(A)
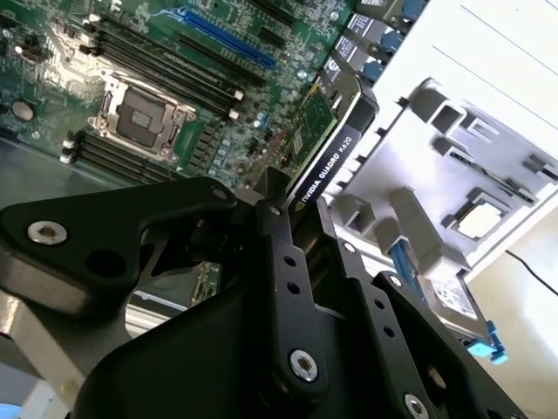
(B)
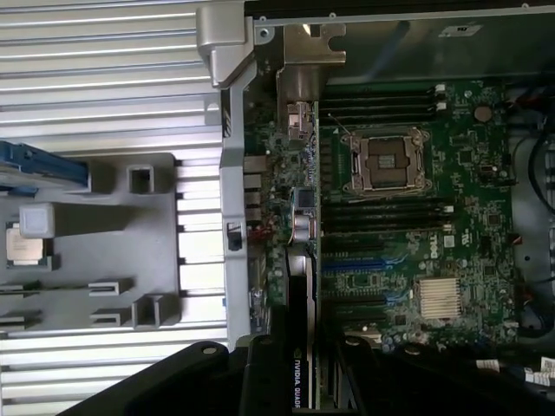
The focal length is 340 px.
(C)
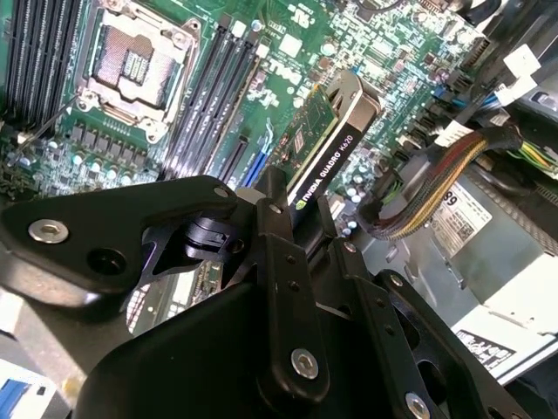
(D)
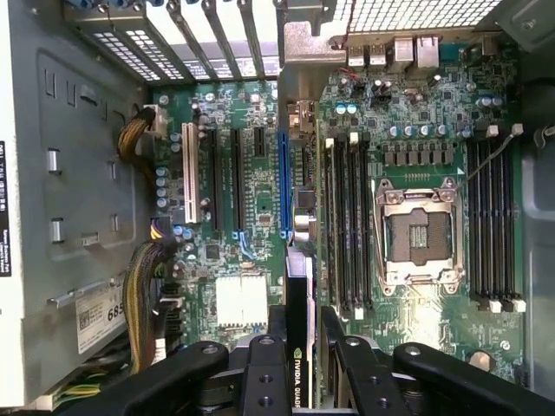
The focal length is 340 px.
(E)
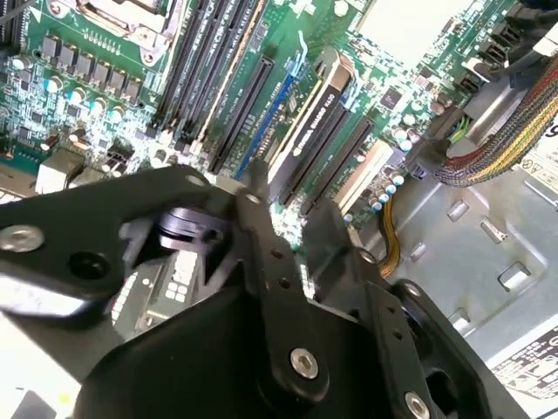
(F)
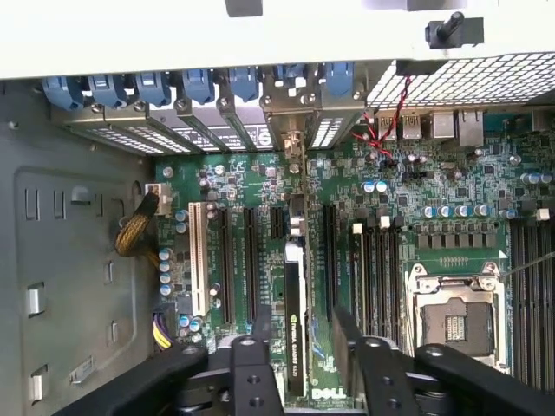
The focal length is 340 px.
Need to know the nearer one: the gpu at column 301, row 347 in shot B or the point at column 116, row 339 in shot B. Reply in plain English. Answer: It's the gpu at column 301, row 347 in shot B.
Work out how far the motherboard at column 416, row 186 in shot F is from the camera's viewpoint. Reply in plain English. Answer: Around 262 mm.
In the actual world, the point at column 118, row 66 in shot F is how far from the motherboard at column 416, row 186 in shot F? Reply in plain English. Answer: I'd say 218 mm.
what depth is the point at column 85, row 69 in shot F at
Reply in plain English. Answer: Roughly 120 mm.
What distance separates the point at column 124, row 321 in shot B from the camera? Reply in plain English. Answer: 394 mm.
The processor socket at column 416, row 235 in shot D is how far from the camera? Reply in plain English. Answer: Its depth is about 297 mm.
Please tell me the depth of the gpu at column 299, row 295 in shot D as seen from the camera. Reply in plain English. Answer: Roughly 144 mm from the viewpoint.
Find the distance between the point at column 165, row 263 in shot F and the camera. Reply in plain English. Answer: 262 mm.
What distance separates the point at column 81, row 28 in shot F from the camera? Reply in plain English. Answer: Somewhere near 120 mm.
